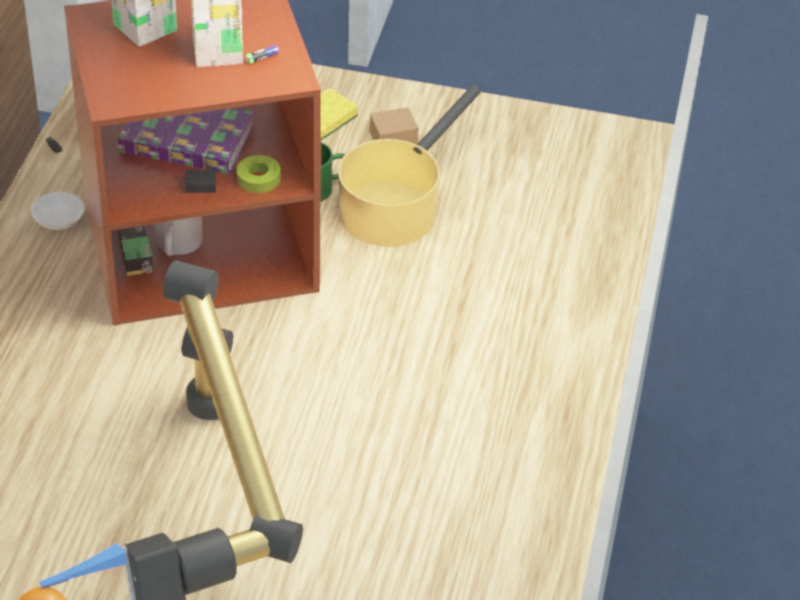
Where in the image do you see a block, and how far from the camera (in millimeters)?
(200, 181), 2964 millimeters

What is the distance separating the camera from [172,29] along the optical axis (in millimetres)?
2924

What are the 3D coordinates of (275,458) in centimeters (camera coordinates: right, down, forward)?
(-18.7, 23.8, 287.9)

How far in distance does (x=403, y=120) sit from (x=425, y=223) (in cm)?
25.6

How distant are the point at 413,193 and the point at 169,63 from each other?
596mm

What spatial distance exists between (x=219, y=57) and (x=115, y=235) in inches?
18.50

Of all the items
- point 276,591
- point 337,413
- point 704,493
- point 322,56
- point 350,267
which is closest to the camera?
point 276,591

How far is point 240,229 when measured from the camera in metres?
3.221

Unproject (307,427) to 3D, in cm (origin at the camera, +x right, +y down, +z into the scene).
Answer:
(-14.1, 19.4, 292.6)

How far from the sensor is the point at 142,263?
122.92 inches

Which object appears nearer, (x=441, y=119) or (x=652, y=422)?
(x=441, y=119)

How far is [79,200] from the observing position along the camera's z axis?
127.62 inches

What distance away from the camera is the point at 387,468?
9.424 ft

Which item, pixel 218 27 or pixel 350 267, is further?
pixel 350 267

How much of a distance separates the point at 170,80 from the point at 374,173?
56.4 cm

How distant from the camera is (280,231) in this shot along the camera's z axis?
322.1 cm

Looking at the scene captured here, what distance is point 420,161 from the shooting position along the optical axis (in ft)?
10.740

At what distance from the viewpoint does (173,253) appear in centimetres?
314.4
